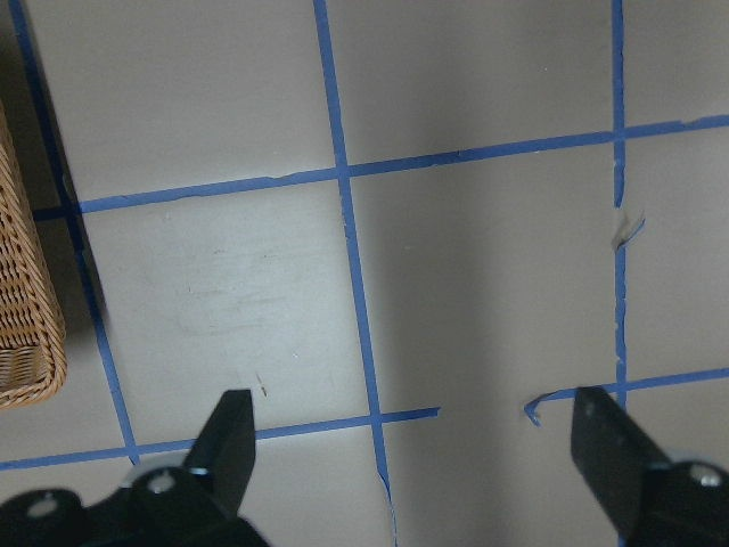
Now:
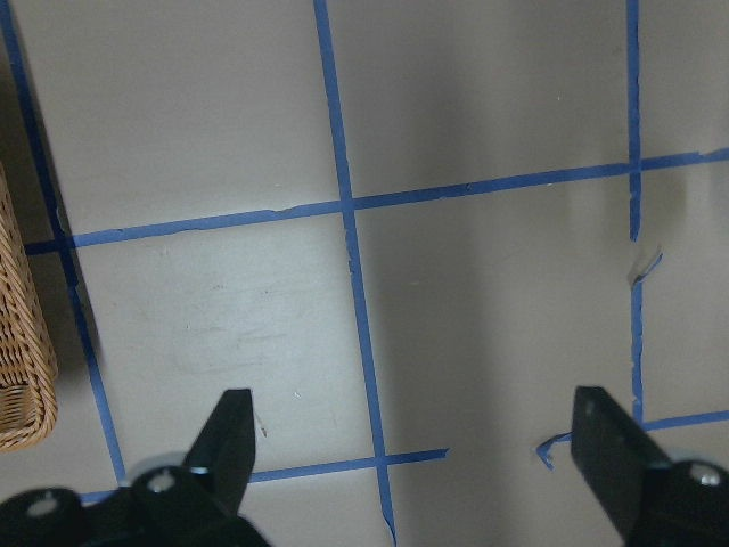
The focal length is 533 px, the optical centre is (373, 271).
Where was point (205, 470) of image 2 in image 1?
on the gripper
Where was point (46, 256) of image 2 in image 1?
[53, 222]
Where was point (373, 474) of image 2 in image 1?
[367, 432]
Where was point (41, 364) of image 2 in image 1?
[51, 322]
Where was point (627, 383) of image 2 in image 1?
[610, 344]
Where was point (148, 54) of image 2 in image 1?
[150, 24]
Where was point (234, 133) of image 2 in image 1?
[233, 102]
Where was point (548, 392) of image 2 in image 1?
[535, 353]
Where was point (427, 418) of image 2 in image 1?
[420, 378]
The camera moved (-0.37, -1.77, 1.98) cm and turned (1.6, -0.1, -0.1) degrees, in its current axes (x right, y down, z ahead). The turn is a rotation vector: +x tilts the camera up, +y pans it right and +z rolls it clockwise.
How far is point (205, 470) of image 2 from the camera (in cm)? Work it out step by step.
In image 1: it moves with the camera, so can't triangulate
Depth: about 10.8 cm
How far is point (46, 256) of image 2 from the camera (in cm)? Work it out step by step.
In image 1: (53, 222)
Lens distortion: small
Without the rotation = (53, 222) rotated by (-1.6, 0.1, 0.1) degrees = (55, 236)
Shift in y = 236 - 256 = -20 px
Pixels from centre = 236 - 271 = -35 px
Depth = (focal length * move down - pixels from centre * move ahead) / shift = (533 * (-1.77) - (-35) * 1.98) / (-20) = (-943.41 - (-69.3)) / (-20) = -874.11 / (-20) = 43.7 cm
